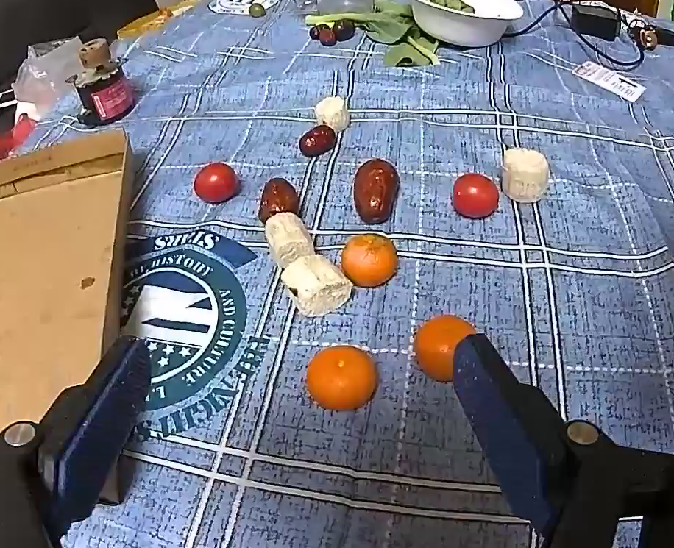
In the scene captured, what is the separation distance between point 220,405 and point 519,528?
0.533 feet

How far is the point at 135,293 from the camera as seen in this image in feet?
0.908

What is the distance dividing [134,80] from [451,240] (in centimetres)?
43.4

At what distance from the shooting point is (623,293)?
24.9cm

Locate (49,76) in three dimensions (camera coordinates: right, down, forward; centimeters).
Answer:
(-56.0, -37.2, 69.3)

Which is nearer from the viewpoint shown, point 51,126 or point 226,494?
point 226,494

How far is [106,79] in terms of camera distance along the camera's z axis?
1.309 feet

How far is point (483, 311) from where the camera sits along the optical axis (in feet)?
0.833

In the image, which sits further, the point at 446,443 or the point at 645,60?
the point at 645,60

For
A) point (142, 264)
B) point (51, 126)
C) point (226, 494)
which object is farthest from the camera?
point (51, 126)

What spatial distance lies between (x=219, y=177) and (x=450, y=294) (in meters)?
0.181

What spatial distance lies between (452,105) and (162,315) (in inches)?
12.02

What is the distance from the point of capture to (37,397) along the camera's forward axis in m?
0.218

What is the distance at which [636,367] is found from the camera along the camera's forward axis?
21.6 cm

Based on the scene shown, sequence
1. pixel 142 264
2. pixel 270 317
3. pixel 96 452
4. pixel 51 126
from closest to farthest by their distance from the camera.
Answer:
1. pixel 96 452
2. pixel 270 317
3. pixel 142 264
4. pixel 51 126

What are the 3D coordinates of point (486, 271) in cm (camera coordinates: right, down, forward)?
(9.3, 0.0, 27.4)

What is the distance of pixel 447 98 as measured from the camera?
0.397m

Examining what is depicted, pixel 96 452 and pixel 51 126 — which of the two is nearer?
pixel 96 452

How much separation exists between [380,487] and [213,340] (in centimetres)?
12.7

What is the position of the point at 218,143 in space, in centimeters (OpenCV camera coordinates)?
(-10.7, -11.6, 38.6)

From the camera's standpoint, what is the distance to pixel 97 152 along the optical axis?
348mm

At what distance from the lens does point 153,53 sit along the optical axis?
50.1cm

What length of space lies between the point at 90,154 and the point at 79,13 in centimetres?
108.1
